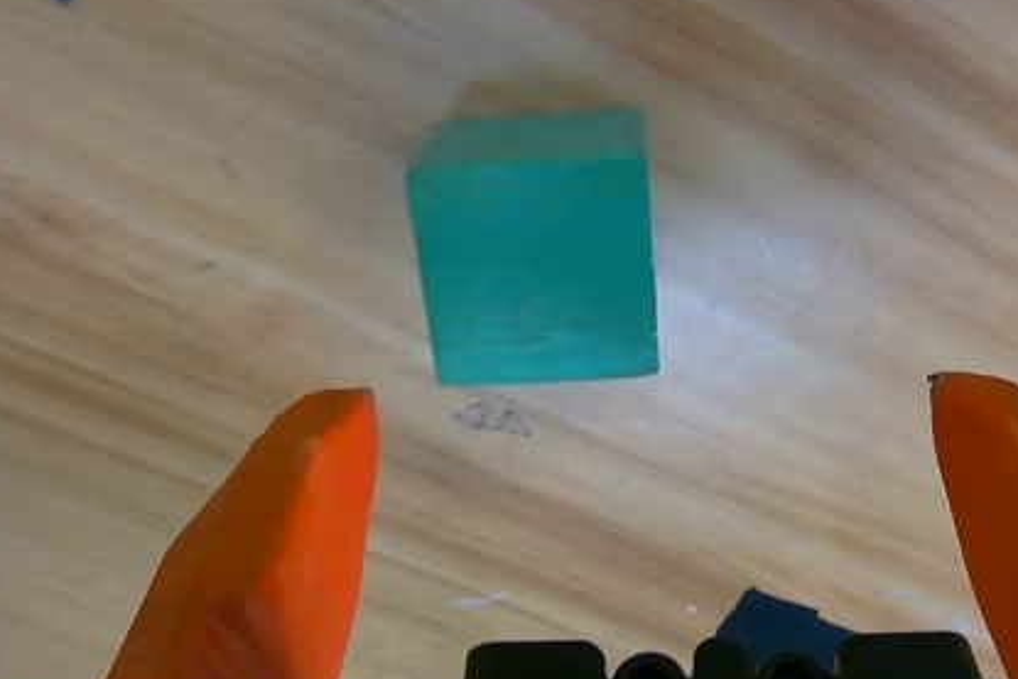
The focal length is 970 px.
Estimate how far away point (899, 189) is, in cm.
19.7
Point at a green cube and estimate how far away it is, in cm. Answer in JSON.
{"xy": [533, 246], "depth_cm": 16.4}
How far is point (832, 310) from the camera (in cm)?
20.9
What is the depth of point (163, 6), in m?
0.185
